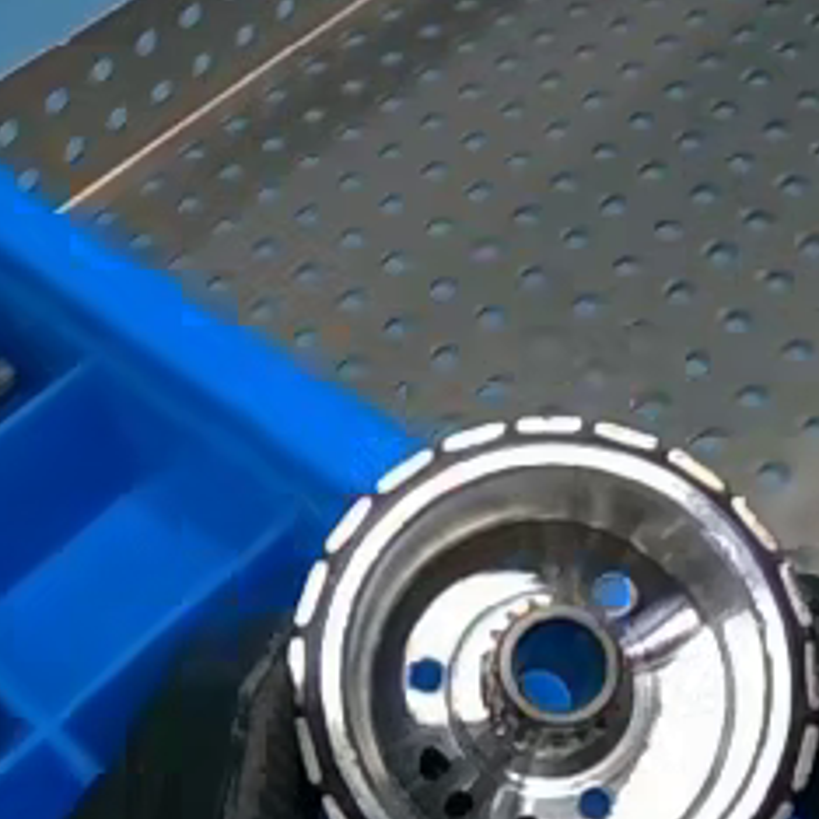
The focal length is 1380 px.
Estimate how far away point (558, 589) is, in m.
0.101
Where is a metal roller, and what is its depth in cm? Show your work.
Location: (551, 656)
Edge pixels: (302, 720), (808, 648)
Apparent size = √((808 - 302)² + (720 - 648)²) = 511 px
Physical size ≈ 3.4 cm
Distance from the camera = focal length × physical size / apparent size = 1380 × 3.4 / 511 = 9.2 cm
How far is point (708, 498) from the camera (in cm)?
9.7
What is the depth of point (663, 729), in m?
0.094
